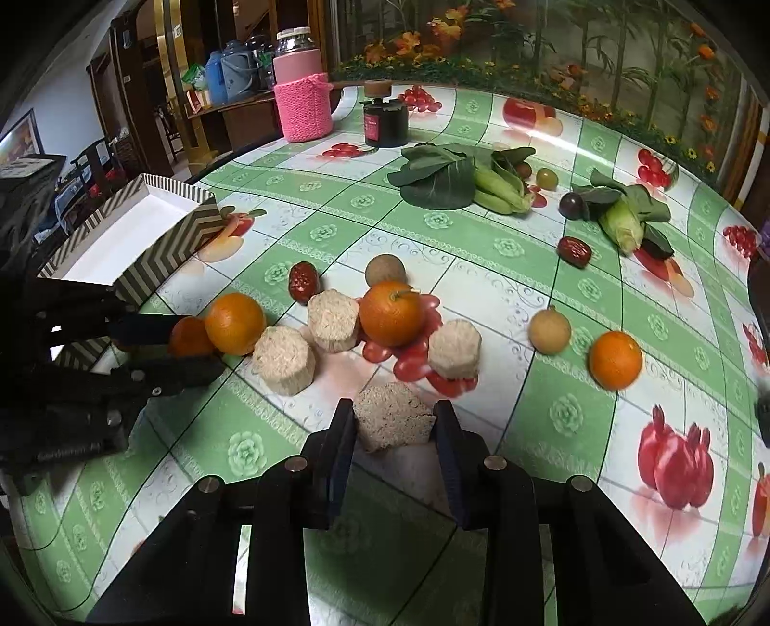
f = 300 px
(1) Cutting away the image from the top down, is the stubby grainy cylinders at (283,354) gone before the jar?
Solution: no
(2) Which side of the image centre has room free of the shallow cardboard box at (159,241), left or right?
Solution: right
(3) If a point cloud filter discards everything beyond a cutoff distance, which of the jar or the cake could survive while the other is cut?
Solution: the cake
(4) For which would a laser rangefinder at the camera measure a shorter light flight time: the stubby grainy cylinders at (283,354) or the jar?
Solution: the stubby grainy cylinders
